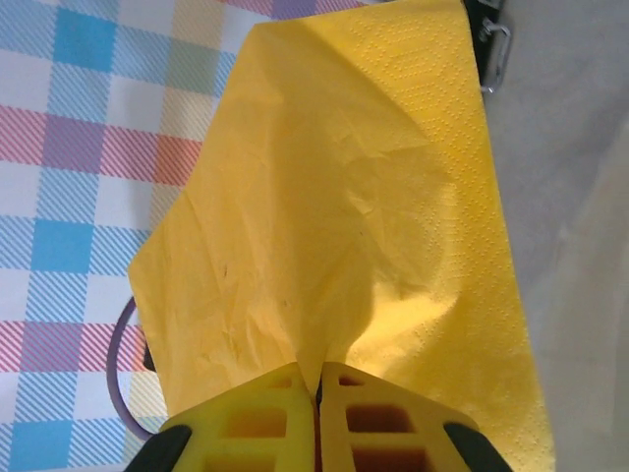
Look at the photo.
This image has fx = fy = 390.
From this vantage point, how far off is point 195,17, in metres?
0.69

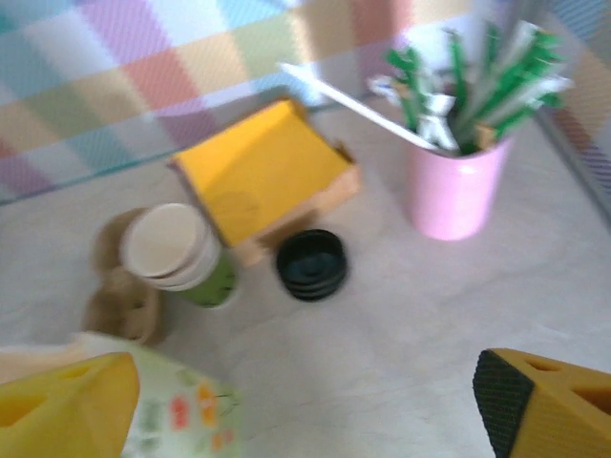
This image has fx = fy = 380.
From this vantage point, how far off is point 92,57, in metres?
0.54

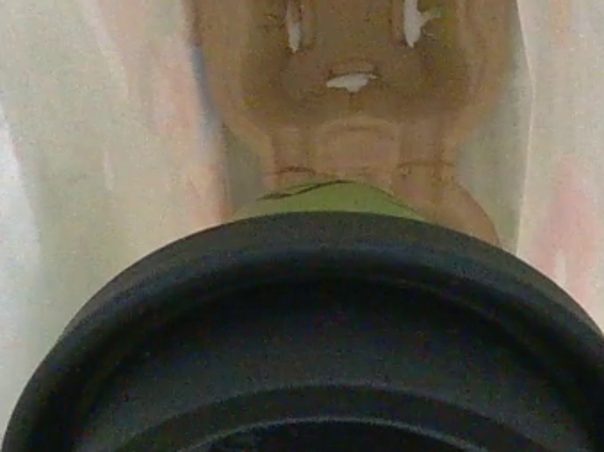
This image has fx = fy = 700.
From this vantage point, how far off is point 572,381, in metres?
0.08

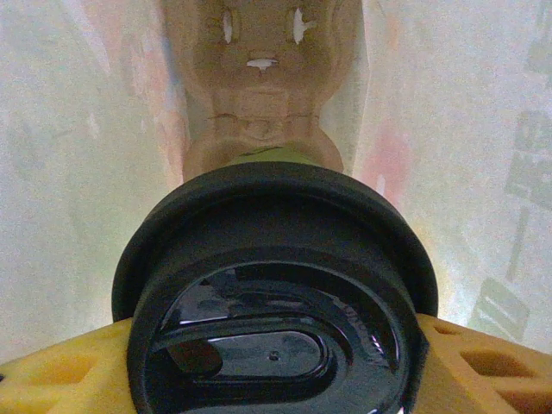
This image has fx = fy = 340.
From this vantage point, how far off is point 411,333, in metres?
0.08

